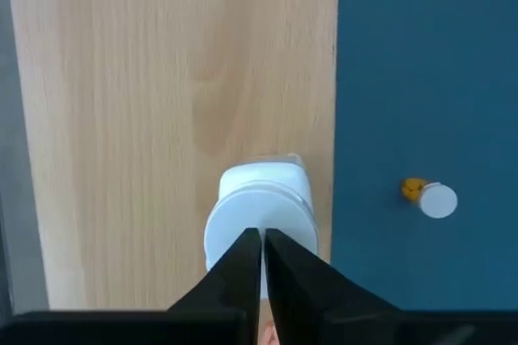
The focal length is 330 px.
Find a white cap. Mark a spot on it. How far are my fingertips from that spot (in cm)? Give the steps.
Where the fingertips would meet: at (264, 242), depth ≈ 11.0 cm
White cap: at (438, 197), depth ≈ 25.3 cm
Forward = object depth − fingertip depth = 25.3 − 11.0 = 14.3 cm
Right of the fingertips ≈ 14.9 cm
Down from the fingertips ≈ -0.9 cm
Distance = √(forward² + right² + down²) = √(14.3² + 14.9² + (-0.9)²) = 20.7 cm
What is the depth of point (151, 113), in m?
0.20
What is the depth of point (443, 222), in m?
0.31
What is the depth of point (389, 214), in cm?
32.2
